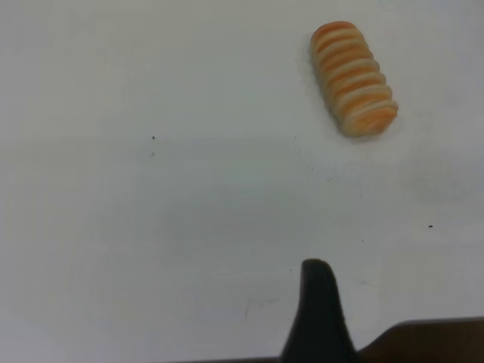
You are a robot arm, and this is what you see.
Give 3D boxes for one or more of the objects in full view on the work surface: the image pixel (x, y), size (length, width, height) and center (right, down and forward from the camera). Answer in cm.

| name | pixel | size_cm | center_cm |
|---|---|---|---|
| orange bread roll | [359, 97] | [14.2, 5.8, 4.2] | [11.7, -10.9, 51.3] |

